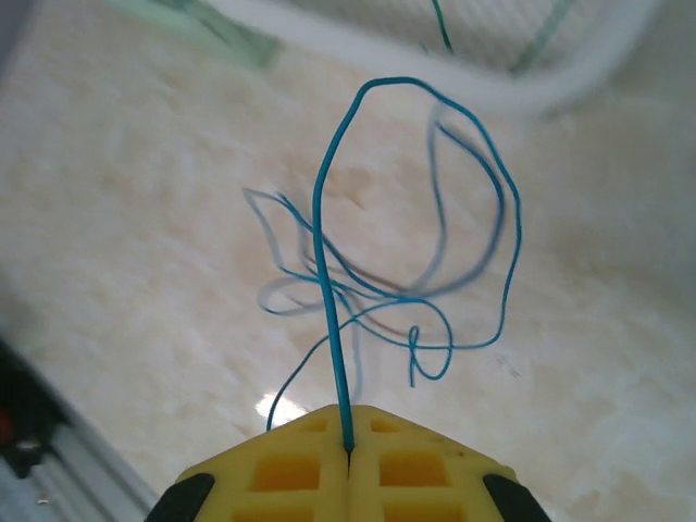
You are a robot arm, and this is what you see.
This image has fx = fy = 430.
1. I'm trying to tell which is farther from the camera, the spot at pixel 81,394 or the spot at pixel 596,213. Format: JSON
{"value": "spot at pixel 81,394"}
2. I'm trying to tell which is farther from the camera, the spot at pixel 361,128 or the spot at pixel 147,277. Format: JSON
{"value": "spot at pixel 147,277"}
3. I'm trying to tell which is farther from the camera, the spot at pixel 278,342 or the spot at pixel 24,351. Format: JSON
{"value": "spot at pixel 24,351"}
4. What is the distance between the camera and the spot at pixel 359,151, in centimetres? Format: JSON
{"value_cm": 30.5}
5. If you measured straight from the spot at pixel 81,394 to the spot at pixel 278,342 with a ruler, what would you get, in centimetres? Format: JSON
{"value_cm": 21.0}
